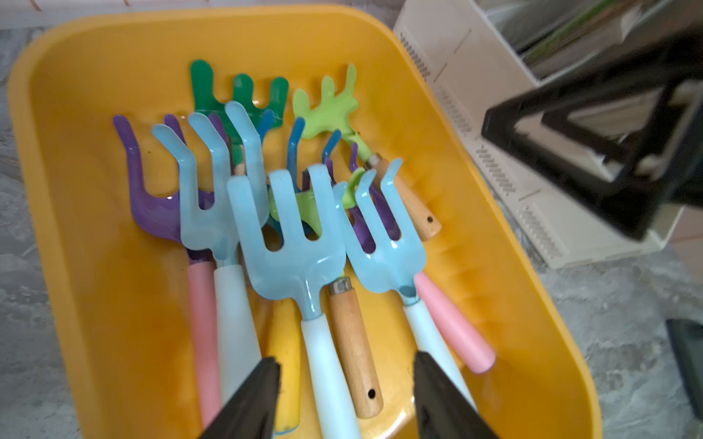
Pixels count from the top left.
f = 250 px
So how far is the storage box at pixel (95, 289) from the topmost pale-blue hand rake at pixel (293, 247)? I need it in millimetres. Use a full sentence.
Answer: The 3D distance between the storage box at pixel (95, 289) and the topmost pale-blue hand rake at pixel (293, 247) comes to 99 millimetres.
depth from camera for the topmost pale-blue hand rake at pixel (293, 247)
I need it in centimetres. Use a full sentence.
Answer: The topmost pale-blue hand rake at pixel (293, 247) appears at a camera distance of 15.4 centimetres.
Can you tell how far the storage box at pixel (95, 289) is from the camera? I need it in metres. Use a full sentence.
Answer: The estimated depth of the storage box at pixel (95, 289) from the camera is 0.122 metres.
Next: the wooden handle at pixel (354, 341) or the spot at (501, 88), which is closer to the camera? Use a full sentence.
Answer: In the comparison between the wooden handle at pixel (354, 341) and the spot at (501, 88), the closer to the camera is the wooden handle at pixel (354, 341).
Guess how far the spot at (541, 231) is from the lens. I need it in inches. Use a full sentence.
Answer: Looking through the camera, the spot at (541, 231) is about 10.4 inches away.
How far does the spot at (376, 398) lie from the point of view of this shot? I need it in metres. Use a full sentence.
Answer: The spot at (376, 398) lies at roughly 0.160 metres from the camera.
